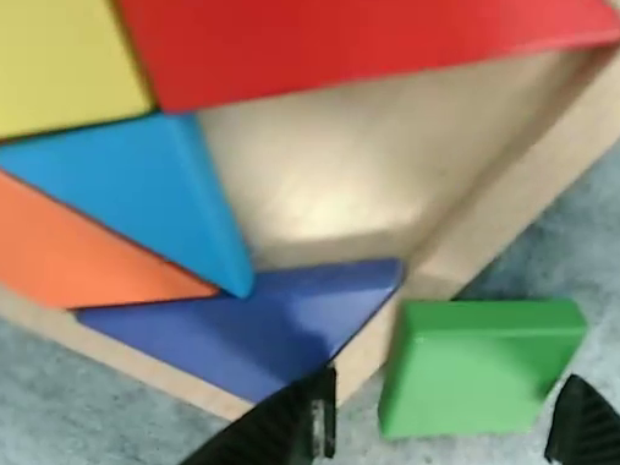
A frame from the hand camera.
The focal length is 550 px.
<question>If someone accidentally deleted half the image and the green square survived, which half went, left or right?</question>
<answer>left</answer>
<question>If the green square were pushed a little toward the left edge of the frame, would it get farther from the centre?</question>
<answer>no</answer>
